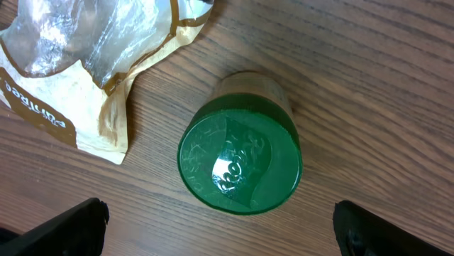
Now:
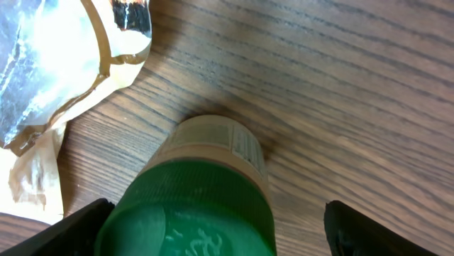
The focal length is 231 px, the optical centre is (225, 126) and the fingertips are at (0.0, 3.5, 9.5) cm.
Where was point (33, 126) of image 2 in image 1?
[120, 73]
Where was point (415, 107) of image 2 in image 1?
[423, 68]
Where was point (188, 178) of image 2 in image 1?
[242, 100]
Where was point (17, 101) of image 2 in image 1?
[111, 53]
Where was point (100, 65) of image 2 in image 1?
[171, 26]
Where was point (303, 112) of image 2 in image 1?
[326, 71]
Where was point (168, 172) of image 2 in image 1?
[228, 98]
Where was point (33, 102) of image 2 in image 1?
[124, 53]
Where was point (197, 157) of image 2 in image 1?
[247, 91]
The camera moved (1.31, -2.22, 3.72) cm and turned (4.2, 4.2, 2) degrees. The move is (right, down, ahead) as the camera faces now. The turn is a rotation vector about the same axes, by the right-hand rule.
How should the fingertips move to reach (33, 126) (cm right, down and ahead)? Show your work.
In image 1: (120, 73)
Lens distortion: small
Without the rotation = (120, 73) rotated by (-4.2, -4.2, -2) degrees = (99, 93)
Shift in x = 99 - 33 = 66 px
Pixels from centre = 99 - 225 = -126 px
Depth = (focal length · move right - pixels from centre · move ahead) / shift = (231 · 1.31 - (-126) · 3.72) / 66 = (302.61 - (-468.72)) / 66 = 771.33 / 66 = 11.7 cm
Right of the camera = (x - centre x) · depth / focal length = (33 - 225) · 11.7 / 231 = -9.7 cm
Down from the camera = (y - centre y) · depth / focal length = (126 - 126) · 11.7 / 231 = 0.0 cm
From the fingertips = (right, down, depth) - fingertips = (-9.7, 0.0, 11.7) - (0.0, 3.5, 9.5) = (-9.7, -3.5, 2.2) cm
Would the fingertips close on that exact spot? no
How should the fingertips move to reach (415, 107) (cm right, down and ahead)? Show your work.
In image 1: (423, 68)
Lens distortion: small
Without the rotation = (423, 68) rotated by (-4.2, -4.2, -2) degrees = (391, 82)
Shift in y = 82 - 107 = -25 px
Pixels from centre = 82 - 126 = -44 px
Depth = (focal length · move down - pixels from centre · move ahead) / shift = (231 · (-2.22) - (-44) · 3.72) / (-25) = (-512.82 - (-163.68)) / (-25) = -349.14 / (-25) = 14.0 cm
Right of the camera ≈ 11.7 cm
Down from the camera ≈ -1.2 cm
From the fingertips = (right, down, depth) - fingertips = (11.7, -1.2, 14.0) - (0.0, 3.5, 9.5) = (11.7, -4.7, 4.5) cm
Would the fingertips close on that exact spot? no
